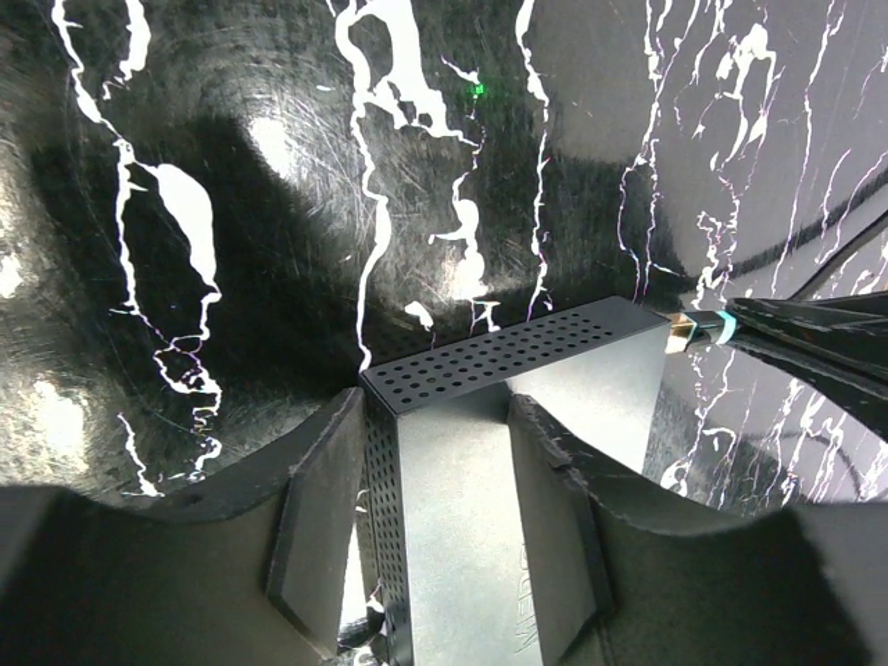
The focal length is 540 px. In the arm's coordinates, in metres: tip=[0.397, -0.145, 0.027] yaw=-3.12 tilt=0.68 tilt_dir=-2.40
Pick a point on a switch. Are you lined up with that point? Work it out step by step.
Switch: pixel (458, 486)
Going straight down, the gripper lands at: (439, 408)
Error right in the picture ≈ 0.003 m
Error up in the picture ≈ -0.022 m
Picture right, in the arm's axes = (cos(yaw), sin(yaw)) = (cos(-3.12), sin(-3.12)) = (-1.000, -0.022)
Picture up, in the arm's axes = (-sin(yaw), cos(yaw)) = (0.022, -1.000)
Move = error right × picture right + error up × picture up = 0.003 × (-1.000, -0.022) + (-0.022) × (0.022, -1.000) = (-0.003, 0.022) m
Target = tip + move = (0.397, -0.145) + (-0.003, 0.022) = (0.394, -0.123) m
Distance to move = √((-0.003)² + 0.022²) = 0.022 m
Lined up (within 0.02 m)? 0.022 ≥ 0.02, so no
